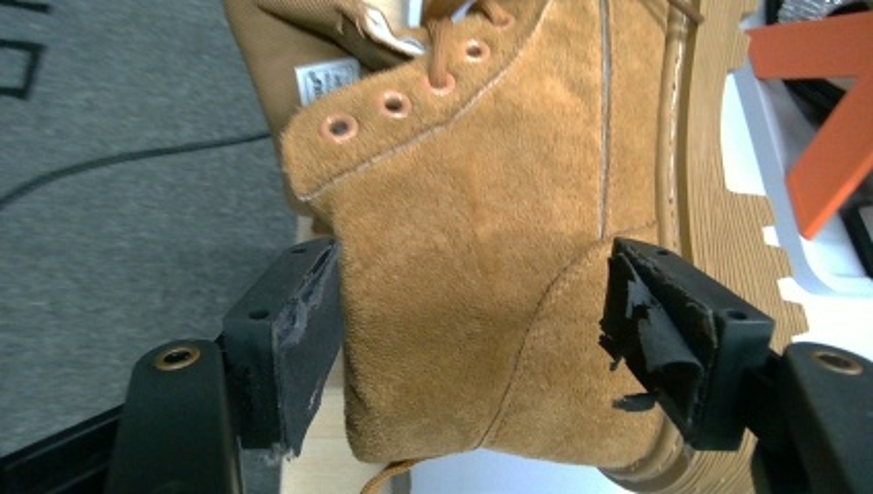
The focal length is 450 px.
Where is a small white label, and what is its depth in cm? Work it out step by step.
Position in the image: (322, 77)
Opposite edges: (300, 86), (359, 75)
Span in the image = √((359 - 300)² + (86 - 75)²) = 60 px
Actual span ≈ 2.0 cm
Depth = focal length · actual span / span in the image = 450 · 2.0 / 60 = 15.0 cm
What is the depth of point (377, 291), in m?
0.10
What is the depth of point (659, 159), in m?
0.14
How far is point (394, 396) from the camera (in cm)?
11.1
